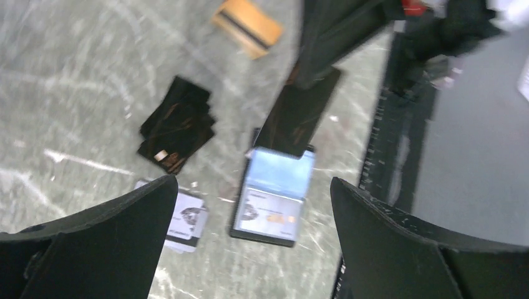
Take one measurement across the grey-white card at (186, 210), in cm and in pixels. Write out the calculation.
Physical span ≈ 5.4 cm
Opposite edges: (179, 237), (191, 196)
Span in the image = √((191 − 179)² + (237 − 196)²) = 43 px
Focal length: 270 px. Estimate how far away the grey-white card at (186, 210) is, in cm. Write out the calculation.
Depth = focal length × physical span ÷ span in the image = 270 × 5.4 ÷ 43 = 33.9 cm
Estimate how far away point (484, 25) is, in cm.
36.8
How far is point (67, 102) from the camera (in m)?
0.319
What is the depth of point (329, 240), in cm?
43.0
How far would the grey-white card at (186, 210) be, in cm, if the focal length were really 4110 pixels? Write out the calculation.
Depth = focal length × physical span ÷ span in the image = 4110 × 5.4 ÷ 43 = 516.1 cm
